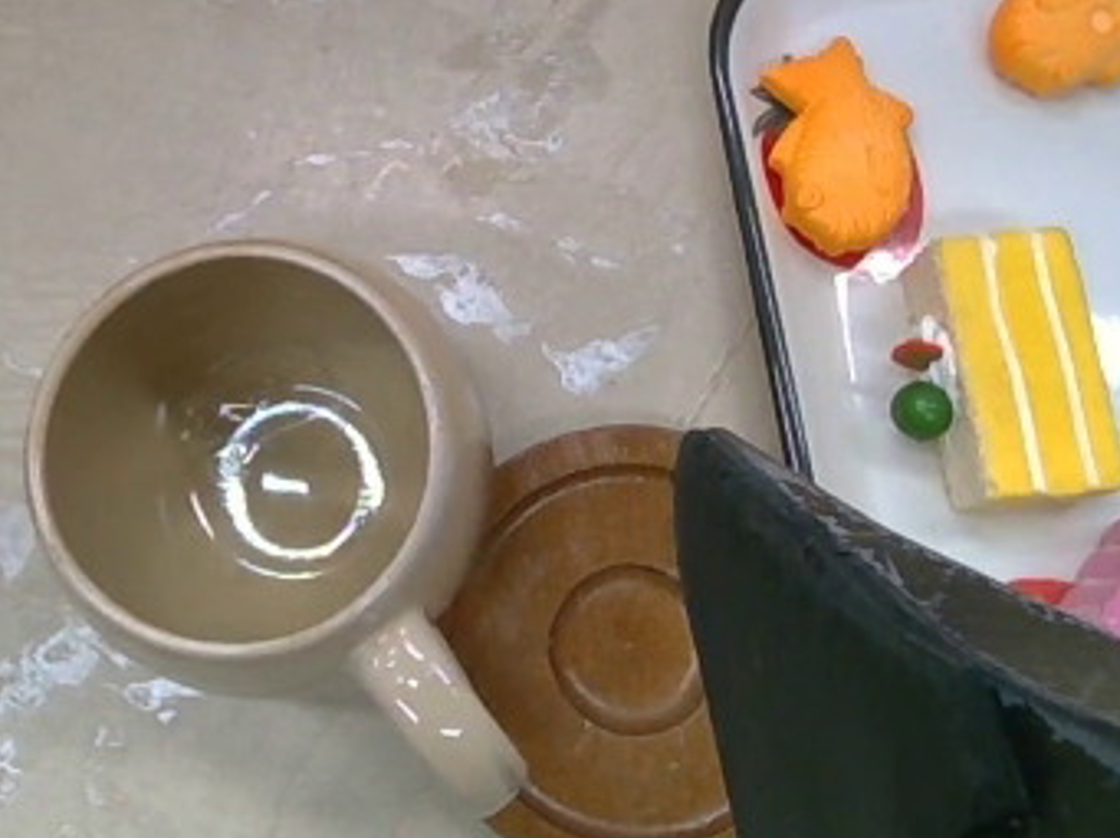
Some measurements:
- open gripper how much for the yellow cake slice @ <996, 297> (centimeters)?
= 3.6
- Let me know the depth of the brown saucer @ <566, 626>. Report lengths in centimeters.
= 31.9
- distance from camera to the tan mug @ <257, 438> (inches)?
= 13.1
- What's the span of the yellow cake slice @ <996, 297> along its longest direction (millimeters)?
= 64
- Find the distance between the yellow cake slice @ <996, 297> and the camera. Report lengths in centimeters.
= 30.7
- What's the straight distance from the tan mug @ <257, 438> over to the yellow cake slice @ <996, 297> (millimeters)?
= 187
